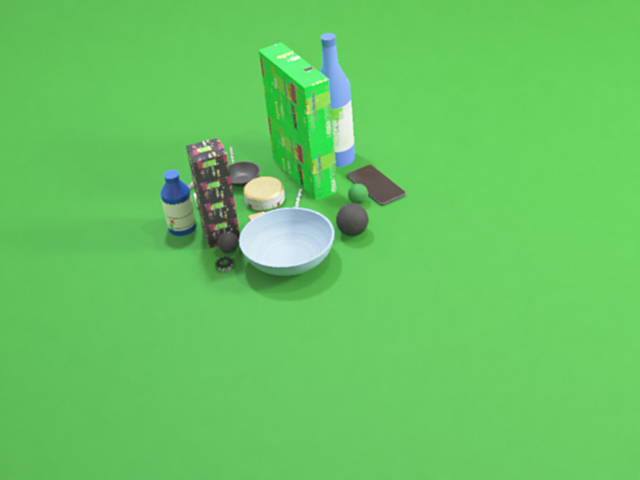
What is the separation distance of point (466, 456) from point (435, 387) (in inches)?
5.95

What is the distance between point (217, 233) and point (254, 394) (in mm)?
424

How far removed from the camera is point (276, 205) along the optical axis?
2035 millimetres

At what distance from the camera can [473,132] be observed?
7.254ft

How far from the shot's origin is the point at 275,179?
6.774 ft

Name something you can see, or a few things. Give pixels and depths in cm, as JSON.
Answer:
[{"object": "box", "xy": [299, 120], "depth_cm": 196.5}]

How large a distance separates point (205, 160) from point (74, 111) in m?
0.753

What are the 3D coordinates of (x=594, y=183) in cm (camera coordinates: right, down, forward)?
(57.9, -11.9, 202.0)

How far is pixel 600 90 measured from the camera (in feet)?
7.582

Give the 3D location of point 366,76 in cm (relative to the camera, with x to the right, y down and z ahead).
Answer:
(11.9, -42.0, 245.6)

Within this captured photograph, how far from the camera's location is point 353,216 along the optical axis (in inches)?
74.83

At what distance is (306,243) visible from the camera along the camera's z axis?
192.9cm

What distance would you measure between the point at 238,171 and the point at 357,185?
29.8 cm

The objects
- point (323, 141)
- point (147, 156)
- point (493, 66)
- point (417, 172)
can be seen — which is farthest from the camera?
point (493, 66)

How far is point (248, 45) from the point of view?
8.679 feet

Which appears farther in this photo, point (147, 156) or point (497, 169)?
point (147, 156)

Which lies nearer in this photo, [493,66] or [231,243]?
[231,243]

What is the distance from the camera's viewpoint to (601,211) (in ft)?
6.378
